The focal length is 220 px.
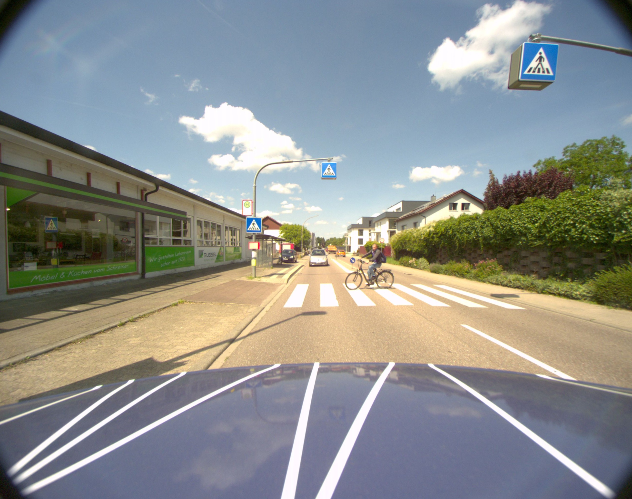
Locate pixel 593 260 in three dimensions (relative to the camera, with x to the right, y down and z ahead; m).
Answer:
(9.20, 0.27, 7.38)

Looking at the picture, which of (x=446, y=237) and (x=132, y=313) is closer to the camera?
(x=132, y=313)

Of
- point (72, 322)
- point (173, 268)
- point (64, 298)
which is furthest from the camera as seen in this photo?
point (173, 268)

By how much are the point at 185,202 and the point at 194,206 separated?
1.21 meters

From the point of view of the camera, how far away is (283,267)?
1800 centimetres

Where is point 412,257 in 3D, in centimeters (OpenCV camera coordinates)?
(921, 50, 2151)

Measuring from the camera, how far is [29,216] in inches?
333

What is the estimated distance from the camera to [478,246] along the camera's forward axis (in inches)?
495

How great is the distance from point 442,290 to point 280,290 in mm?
6813

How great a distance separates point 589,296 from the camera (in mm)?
6610

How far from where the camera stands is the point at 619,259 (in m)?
6.78

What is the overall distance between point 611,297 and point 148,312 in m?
11.9

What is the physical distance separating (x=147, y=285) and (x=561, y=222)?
51.6 ft

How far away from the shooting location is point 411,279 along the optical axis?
41.8 ft

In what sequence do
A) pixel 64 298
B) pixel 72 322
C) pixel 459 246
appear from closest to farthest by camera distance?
1. pixel 72 322
2. pixel 64 298
3. pixel 459 246

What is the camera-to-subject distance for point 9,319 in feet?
15.6

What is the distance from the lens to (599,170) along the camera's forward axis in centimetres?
3133

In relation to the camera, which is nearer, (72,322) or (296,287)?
(72,322)

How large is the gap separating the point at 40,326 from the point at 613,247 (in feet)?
47.5

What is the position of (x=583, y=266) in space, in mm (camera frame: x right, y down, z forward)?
(9102, 488, 7597)

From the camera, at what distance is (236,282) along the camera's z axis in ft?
33.4

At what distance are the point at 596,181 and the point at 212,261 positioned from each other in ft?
173

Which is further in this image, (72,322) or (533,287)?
(533,287)
